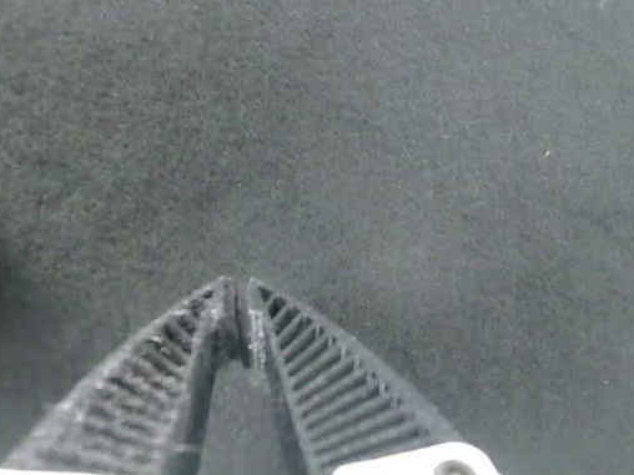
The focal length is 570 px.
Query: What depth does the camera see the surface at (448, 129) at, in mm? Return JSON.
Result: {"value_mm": 205}
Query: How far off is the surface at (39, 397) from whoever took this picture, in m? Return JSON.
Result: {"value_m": 0.148}
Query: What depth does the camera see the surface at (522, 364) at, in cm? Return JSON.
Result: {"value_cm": 18.4}
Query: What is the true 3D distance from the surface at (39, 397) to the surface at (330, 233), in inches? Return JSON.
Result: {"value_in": 3.7}
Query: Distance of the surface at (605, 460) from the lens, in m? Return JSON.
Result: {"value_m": 0.181}
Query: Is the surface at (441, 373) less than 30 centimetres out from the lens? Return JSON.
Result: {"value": true}
